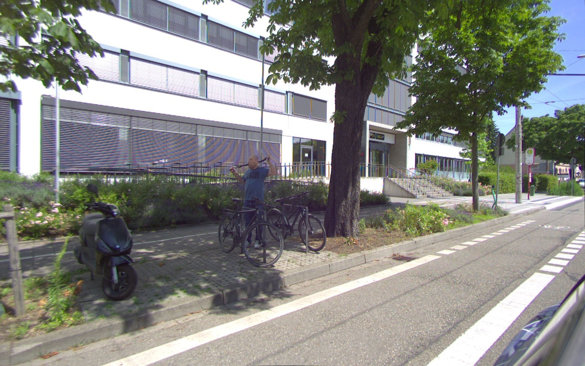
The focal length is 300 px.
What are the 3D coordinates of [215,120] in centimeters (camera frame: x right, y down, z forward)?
(-428, -328, 1763)

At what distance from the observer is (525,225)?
10.2 m

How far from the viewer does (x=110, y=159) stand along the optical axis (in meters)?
15.3

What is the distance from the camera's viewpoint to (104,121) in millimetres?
14094

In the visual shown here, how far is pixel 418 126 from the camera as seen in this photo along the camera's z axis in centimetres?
1273

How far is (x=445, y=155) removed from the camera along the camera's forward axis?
125 feet

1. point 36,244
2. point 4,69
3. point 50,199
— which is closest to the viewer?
point 4,69

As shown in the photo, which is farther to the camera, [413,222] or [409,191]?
[409,191]

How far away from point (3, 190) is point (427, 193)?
22.2 meters

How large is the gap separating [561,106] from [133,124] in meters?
43.6

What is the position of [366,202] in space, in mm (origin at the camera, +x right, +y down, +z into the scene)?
(3784, 1094, 14657)

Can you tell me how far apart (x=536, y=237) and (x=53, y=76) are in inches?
424

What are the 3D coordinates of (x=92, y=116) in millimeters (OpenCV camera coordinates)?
(-8912, -2759, 13755)

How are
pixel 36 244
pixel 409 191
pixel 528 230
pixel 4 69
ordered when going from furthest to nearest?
pixel 409 191 → pixel 528 230 → pixel 36 244 → pixel 4 69

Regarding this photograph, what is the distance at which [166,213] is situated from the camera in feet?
27.1

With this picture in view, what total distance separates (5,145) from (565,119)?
43.9 m

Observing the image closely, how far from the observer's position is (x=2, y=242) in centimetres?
615

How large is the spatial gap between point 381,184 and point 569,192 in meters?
20.0

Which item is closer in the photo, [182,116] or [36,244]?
[36,244]

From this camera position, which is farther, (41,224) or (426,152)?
(426,152)

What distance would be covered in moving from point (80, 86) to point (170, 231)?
4059 mm

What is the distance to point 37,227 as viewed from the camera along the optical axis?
6.49 m

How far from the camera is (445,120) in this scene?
1256cm
